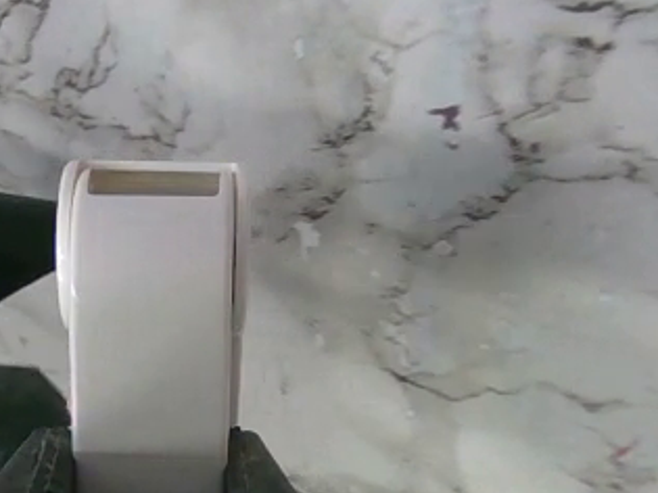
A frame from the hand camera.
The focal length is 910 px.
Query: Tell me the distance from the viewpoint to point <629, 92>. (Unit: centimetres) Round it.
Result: 18 centimetres
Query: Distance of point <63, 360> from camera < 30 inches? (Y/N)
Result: Y
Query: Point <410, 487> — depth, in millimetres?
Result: 229 millimetres
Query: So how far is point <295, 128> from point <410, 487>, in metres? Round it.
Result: 0.09 metres
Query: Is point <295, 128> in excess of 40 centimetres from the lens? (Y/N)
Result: N
